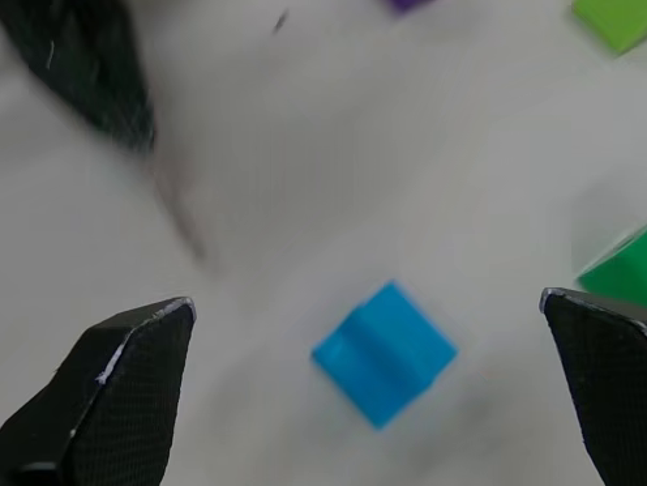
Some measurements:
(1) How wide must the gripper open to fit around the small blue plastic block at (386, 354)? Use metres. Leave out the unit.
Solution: 0.033
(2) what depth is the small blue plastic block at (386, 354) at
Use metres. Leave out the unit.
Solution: 0.148
